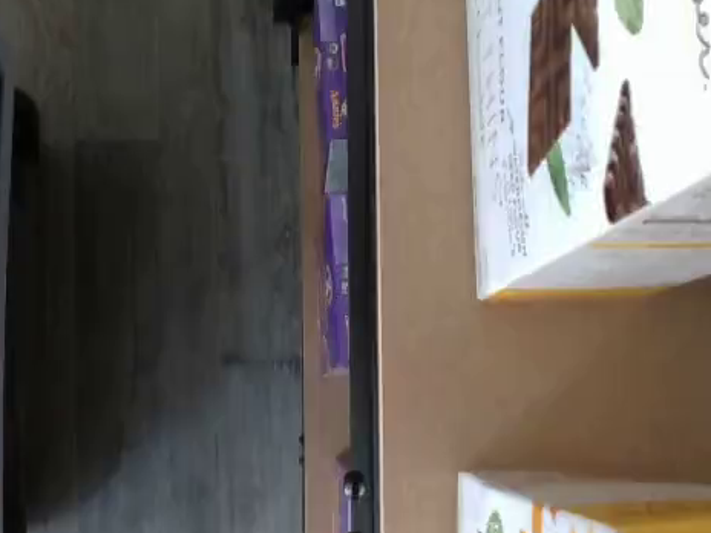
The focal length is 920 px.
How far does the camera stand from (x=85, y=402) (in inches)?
37.93

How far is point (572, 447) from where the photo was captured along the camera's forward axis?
0.270m

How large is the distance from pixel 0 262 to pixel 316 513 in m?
0.383

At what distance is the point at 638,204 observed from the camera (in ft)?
0.494

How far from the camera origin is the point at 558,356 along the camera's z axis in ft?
0.900

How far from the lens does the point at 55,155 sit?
1004 mm

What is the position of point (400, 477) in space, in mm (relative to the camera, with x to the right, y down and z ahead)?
(13, 61, 265)

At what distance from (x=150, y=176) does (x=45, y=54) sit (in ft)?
0.561

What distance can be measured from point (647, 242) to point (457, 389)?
10.4 centimetres

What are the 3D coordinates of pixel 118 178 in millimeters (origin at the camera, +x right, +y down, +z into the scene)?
(-251, -93, 1006)

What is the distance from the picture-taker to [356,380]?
0.317 m

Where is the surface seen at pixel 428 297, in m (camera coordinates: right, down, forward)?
(0.022, 0.009, 0.274)

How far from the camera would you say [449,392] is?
10.62 inches

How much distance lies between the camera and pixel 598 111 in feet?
0.542

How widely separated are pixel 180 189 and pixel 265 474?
0.317m

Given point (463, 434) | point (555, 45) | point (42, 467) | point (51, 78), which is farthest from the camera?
point (51, 78)

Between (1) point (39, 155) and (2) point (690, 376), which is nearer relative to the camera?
(2) point (690, 376)

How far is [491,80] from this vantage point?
247 mm

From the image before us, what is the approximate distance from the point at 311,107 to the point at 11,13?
34.2 cm

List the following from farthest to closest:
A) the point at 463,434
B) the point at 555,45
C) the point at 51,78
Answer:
the point at 51,78
the point at 463,434
the point at 555,45

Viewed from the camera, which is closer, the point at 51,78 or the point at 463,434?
the point at 463,434

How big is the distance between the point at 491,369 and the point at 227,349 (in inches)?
29.04

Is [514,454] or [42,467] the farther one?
[42,467]
